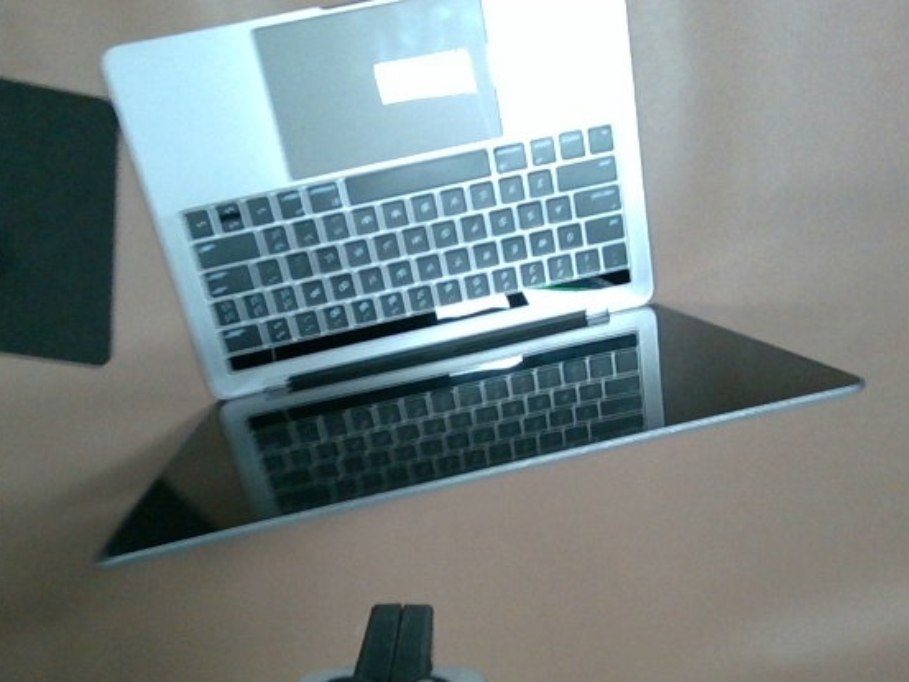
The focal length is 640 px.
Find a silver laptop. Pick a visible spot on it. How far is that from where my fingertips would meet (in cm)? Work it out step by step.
Where the fingertips would meet: pixel (402, 642), depth ≈ 16.4 cm
Silver laptop: pixel (395, 184), depth ≈ 39.0 cm
Ahead = object depth - fingertip depth = 39.0 - 16.4 = 22.6 cm
Right of the fingertips ≈ -1.9 cm
Down from the fingertips ≈ -19.5 cm
Straight-line distance = √(ahead² + right² + down²) = √(22.6² + (-1.9)² + (-19.5)²) = 29.9 cm
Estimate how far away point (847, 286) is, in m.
0.450
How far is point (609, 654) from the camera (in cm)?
52.2
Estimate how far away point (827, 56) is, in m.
0.402
